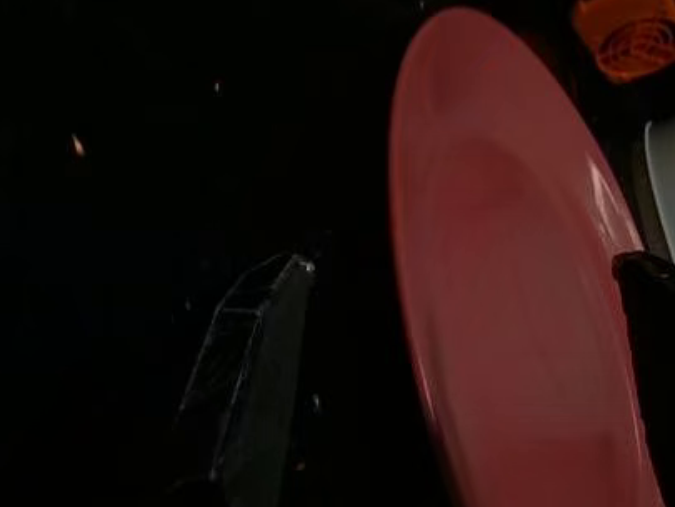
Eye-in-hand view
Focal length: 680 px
Prompt: Does the surface at (314, 284) lie beyond 20 cm of the camera?
A. Yes B. No
Response: B

Prompt: Which of these two is further from the camera: the surface at (487, 190), the surface at (417, 371)?
A. the surface at (417, 371) B. the surface at (487, 190)
Response: B

Prompt: I'm wondering how far the surface at (314, 284) is from the surface at (232, 324).
A. 1.6 cm B. 2.7 cm C. 4.8 cm D. 0.9 cm
Response: B

Prompt: How far is the surface at (487, 190) located from the surface at (629, 481)?
A. 10.2 cm B. 37.6 cm C. 5.3 cm D. 19.6 cm
Response: A

Prompt: Please estimate how far the surface at (437, 82) lies from the surface at (417, 371).
A. 9.7 cm B. 19.1 cm C. 5.0 cm D. 2.5 cm
Response: A

Prompt: Which of the surface at (404, 94) and the surface at (437, 82) is at the greater distance from the camera?
A. the surface at (437, 82) B. the surface at (404, 94)
Response: A

Prompt: Looking at this photo, what's the depth of the surface at (232, 324)?
A. 18.7 cm B. 8.6 cm C. 1.8 cm D. 4.0 cm
Response: B

Prompt: Tell me the distance between the camera and the surface at (629, 481).
A. 43.9 cm B. 92.0 cm C. 21.0 cm D. 192.6 cm
Response: C

